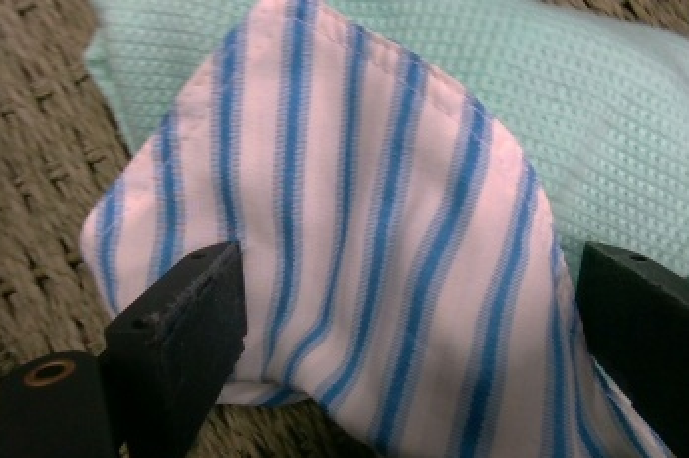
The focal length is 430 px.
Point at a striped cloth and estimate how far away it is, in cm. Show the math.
Position in the image: (379, 259)
Endpoints: (325, 409), (529, 164)
Size in the image = sqrt((529 - 325)**2 + (409 - 164)**2) = 319 px
Physical size ~ 6.3 cm
Distance from the camera = focal length * physical size / size in the image = 430 * 6.3 / 319 = 8.5 cm
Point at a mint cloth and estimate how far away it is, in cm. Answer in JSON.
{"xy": [626, 108], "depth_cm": 10.0}
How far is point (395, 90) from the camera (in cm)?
7.9
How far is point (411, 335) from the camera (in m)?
0.08
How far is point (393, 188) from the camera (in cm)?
8.2
